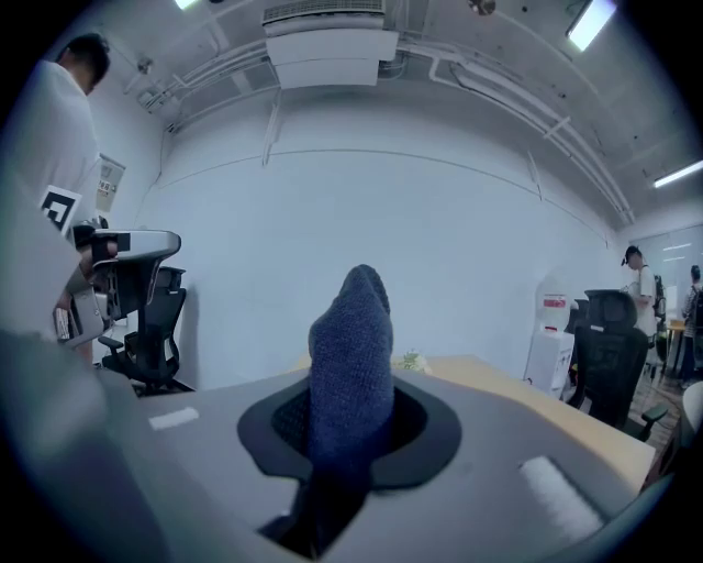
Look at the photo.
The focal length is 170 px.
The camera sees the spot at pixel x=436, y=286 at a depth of 1009 mm.
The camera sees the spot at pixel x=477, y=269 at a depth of 1013 mm.
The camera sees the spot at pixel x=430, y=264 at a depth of 1019 mm.
